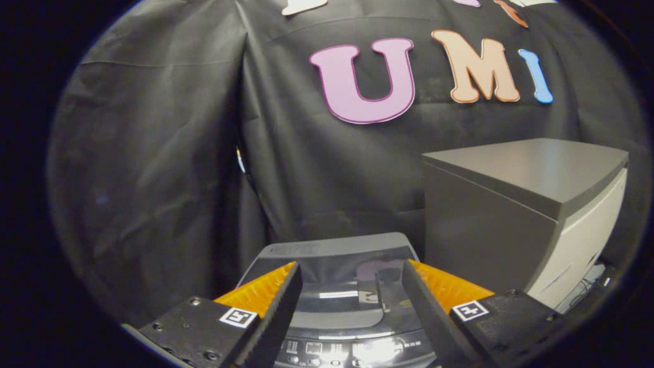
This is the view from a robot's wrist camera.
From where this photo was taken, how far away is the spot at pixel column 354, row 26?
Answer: 439 millimeters
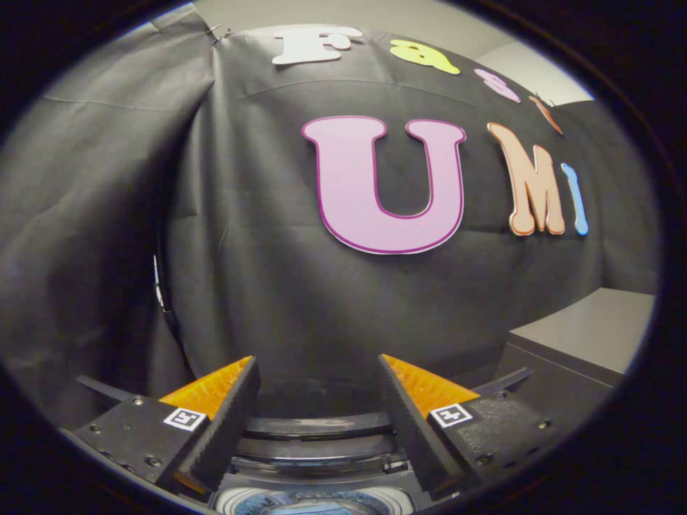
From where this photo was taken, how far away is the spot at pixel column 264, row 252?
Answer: 363 millimeters
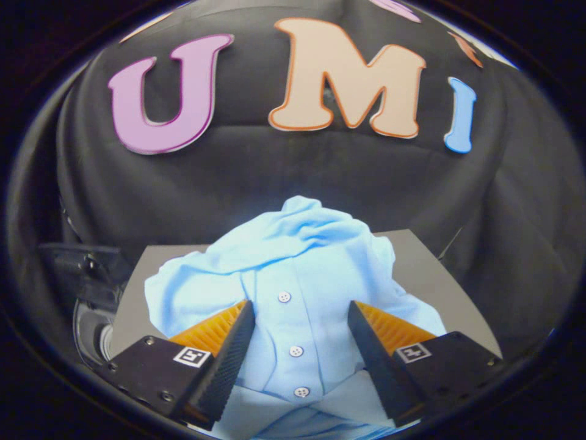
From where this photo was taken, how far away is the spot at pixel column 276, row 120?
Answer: 308 millimeters
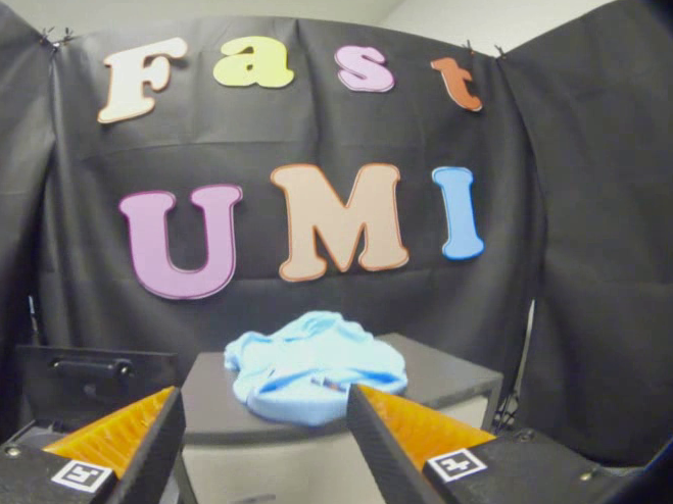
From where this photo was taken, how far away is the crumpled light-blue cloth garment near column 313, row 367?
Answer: 320 millimeters
